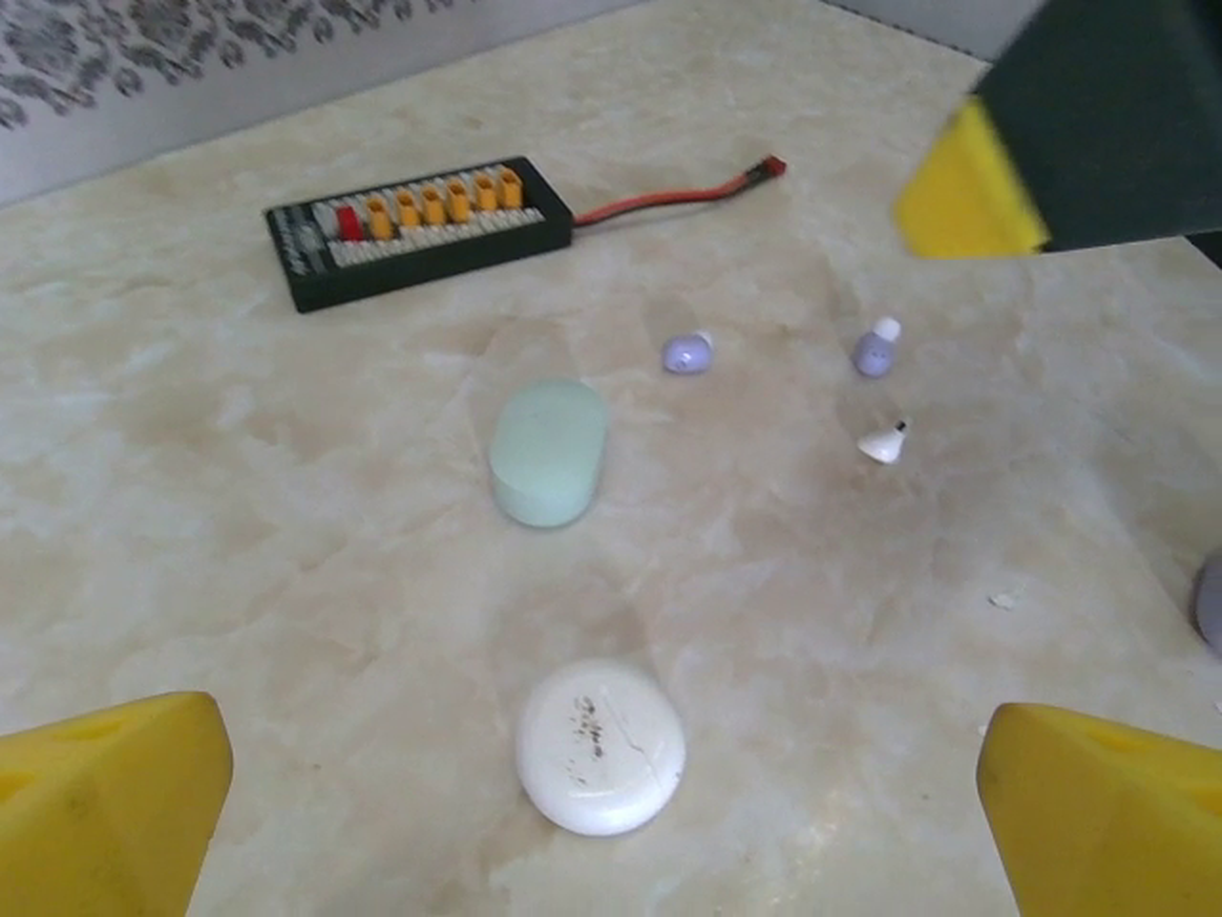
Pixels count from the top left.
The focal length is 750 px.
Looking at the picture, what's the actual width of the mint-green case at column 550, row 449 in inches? About 1.6 inches across.
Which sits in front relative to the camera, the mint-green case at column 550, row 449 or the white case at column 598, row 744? Going with the white case.
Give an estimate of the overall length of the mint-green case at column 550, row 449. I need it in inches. Probably 2.3 inches.
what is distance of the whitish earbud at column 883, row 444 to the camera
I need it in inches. Approximately 11.7 inches.
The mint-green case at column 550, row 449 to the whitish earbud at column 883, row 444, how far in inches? 5.2 inches or so.
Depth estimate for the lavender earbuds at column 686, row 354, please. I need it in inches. The depth is 12.9 inches.
